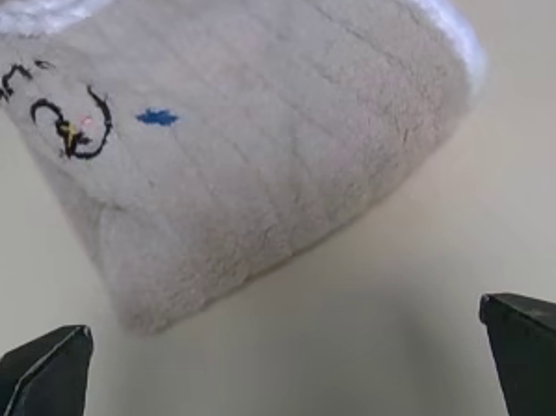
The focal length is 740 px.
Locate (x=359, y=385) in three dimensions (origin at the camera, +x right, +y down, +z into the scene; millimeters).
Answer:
(19, 43, 176)

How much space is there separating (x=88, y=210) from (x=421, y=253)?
8.9 centimetres

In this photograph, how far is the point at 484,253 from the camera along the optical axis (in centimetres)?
19.8

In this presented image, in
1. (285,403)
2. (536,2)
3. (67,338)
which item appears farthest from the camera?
(536,2)

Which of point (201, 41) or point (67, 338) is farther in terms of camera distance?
point (201, 41)

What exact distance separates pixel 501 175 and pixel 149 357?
109 millimetres

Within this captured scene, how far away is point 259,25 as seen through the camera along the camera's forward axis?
0.683ft

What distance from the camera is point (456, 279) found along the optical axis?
19.3cm

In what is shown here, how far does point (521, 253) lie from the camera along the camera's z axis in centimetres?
19.8

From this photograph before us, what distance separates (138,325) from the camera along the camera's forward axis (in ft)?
0.601

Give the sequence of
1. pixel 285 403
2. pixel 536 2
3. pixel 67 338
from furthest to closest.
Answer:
pixel 536 2, pixel 285 403, pixel 67 338

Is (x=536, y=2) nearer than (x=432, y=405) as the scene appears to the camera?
No

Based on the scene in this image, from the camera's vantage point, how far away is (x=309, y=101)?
0.642 feet

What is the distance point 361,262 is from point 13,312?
0.092 m

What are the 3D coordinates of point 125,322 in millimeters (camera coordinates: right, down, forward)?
(-39, 29, 184)

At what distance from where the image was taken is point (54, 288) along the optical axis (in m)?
0.189

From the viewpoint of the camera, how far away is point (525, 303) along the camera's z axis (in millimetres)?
123

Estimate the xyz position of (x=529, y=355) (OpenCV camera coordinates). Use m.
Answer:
(0.037, 0.022, 0.112)

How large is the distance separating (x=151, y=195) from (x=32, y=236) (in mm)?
39

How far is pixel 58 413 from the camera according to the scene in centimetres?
10.6

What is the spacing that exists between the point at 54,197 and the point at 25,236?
1.5 centimetres

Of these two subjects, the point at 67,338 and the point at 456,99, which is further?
the point at 456,99
